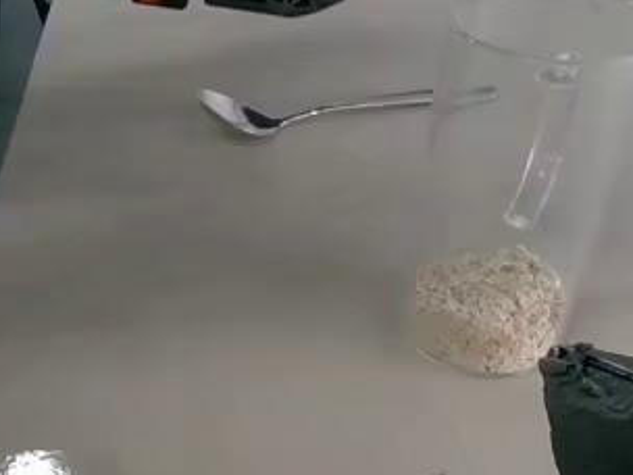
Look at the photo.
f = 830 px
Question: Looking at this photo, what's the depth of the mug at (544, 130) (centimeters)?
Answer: 27.0

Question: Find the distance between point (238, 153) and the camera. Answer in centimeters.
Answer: 44.5

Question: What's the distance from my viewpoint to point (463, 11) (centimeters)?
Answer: 29.0

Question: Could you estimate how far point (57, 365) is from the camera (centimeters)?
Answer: 31.1

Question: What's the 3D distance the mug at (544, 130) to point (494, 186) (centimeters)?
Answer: 2.6

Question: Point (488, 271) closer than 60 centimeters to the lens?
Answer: yes

